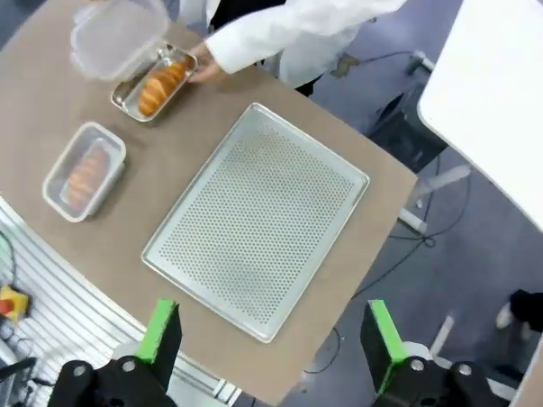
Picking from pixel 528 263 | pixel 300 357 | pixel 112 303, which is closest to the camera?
pixel 300 357

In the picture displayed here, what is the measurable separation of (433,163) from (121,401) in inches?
75.01

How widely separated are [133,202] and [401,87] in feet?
5.626

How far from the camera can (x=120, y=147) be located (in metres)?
0.603

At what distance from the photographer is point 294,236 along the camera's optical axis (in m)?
0.654

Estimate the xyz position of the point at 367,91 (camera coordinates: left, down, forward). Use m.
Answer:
(-0.553, -0.648, 1.757)

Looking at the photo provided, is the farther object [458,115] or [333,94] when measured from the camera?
[333,94]

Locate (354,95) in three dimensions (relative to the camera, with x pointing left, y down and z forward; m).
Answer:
(-0.466, -0.610, 1.742)

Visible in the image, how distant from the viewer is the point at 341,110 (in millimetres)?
1720

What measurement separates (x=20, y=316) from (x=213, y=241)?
0.599 metres

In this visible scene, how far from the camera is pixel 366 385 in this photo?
1.472 metres

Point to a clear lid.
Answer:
(120,31)

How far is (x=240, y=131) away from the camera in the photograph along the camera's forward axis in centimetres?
68.2

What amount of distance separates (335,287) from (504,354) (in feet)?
5.887

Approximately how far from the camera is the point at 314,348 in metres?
0.619

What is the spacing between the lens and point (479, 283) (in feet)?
5.259

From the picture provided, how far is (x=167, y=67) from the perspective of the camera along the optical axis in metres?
0.657

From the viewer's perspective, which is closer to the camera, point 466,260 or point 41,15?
point 41,15
